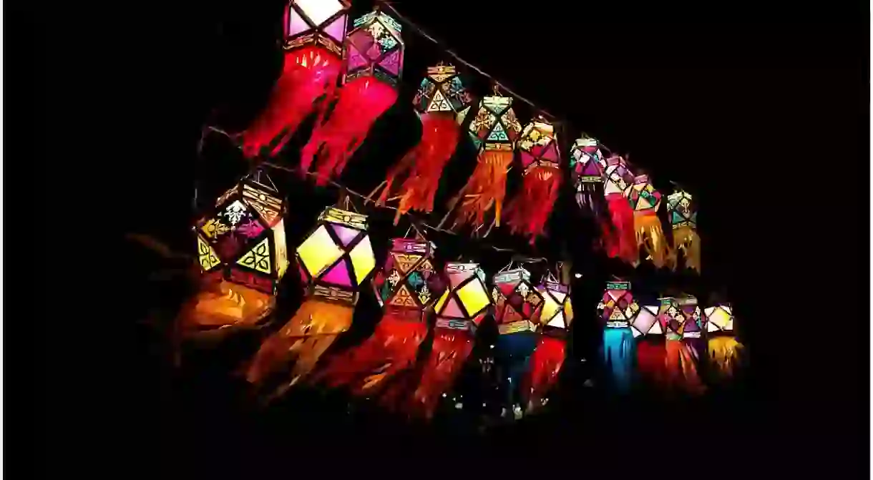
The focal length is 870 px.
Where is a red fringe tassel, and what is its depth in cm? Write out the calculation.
Position in the image: (376, 356)
Edge pixels: (312, 382), (426, 325)
Size in pixels = √((426 − 312)² + (382 − 325)²) = 127 px
Real size ≈ 43.0 cm
Distance from the camera = focal length × real size / size in pixels = 870 × 43.0 / 127 = 294.6 cm
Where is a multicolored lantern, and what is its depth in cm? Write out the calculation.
Position in the image: (323, 294)
Edge pixels: (258, 381), (360, 214)
Size in pixels = √((360 − 258)² + (381 − 214)²) = 196 px
Real size ≈ 63.5 cm
Distance from the camera = focal length × real size / size in pixels = 870 × 63.5 / 196 = 281.9 cm
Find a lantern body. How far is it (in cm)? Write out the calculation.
Position in the image: (245, 236)
Edge pixels: (239, 284), (255, 173)
Size in pixels = √((255 − 239)² + (284 − 173)²) = 112 px
Real size ≈ 35.4 cm
Distance from the camera = focal length × real size / size in pixels = 870 × 35.4 / 112 = 275.0 cm
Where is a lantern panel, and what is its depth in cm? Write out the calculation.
Position in the image: (318, 251)
Edge pixels: (310, 276), (326, 229)
Size in pixels = √((326 − 310)² + (276 − 229)²) = 50 px
Real size ≈ 16.0 cm
Distance from the camera = focal length × real size / size in pixels = 870 × 16.0 / 50 = 278.4 cm
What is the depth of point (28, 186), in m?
2.909
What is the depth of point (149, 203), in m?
2.872
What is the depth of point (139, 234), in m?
2.862
